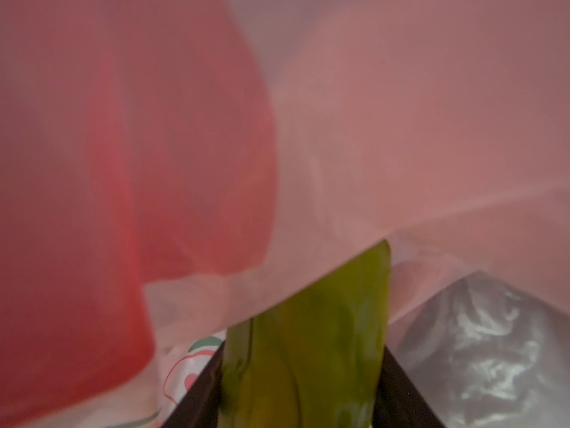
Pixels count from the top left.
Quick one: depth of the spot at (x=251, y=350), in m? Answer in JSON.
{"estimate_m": 0.063}
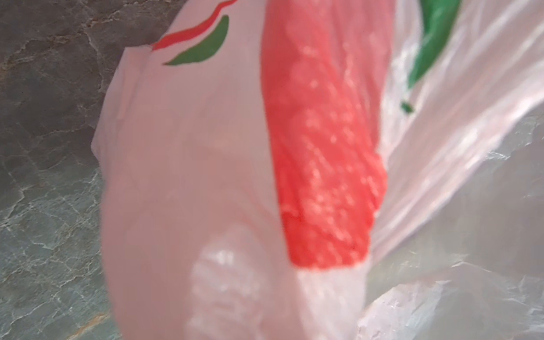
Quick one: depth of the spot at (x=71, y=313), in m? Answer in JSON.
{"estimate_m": 0.218}
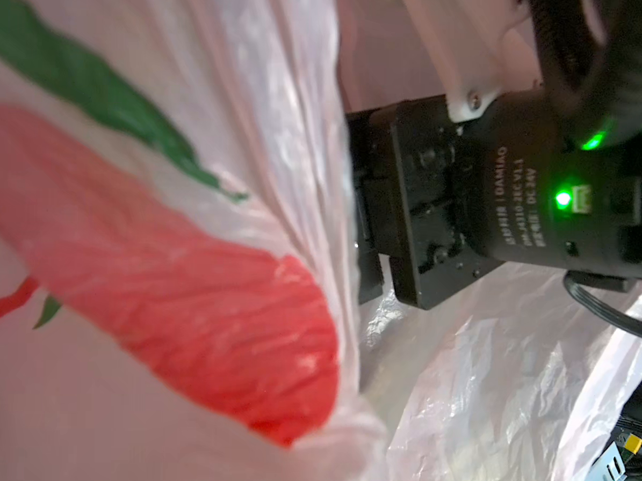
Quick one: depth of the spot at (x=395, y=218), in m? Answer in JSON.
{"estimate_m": 0.120}
